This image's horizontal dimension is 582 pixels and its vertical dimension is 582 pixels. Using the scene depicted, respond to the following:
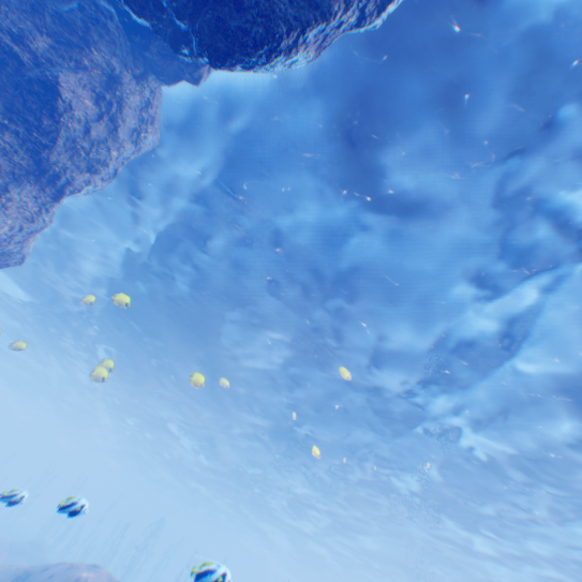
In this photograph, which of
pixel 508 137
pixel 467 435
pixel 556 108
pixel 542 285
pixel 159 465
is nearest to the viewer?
pixel 556 108

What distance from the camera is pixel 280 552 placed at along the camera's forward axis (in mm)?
49429

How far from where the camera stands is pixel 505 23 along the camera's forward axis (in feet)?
20.3

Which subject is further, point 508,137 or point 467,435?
point 467,435

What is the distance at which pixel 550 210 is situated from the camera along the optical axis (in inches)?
308

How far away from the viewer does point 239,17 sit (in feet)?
15.4

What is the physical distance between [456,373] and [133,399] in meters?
26.5

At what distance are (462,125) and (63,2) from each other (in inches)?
332

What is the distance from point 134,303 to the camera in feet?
58.7

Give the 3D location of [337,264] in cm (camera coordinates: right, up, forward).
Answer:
(144, 84, 1103)

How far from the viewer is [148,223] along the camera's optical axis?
13.2 meters

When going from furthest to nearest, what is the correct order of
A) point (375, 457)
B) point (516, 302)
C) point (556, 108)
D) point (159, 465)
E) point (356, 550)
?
point (159, 465) → point (356, 550) → point (375, 457) → point (516, 302) → point (556, 108)

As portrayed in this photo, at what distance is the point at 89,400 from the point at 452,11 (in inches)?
1633

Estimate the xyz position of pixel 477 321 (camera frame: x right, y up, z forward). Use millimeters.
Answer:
(5513, -904, 10434)

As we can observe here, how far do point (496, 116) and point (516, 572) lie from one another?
26.9 m

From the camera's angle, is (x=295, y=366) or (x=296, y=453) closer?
(x=295, y=366)

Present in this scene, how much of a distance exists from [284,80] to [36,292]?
22.3 meters

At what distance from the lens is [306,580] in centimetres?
5698

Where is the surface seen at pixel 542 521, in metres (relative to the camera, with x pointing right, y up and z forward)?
(11.64, -10.72, 16.30)

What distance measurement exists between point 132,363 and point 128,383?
4.23m

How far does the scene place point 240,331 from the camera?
15.7 meters

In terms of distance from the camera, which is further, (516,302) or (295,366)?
(295,366)

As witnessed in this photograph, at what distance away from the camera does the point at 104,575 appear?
393 inches
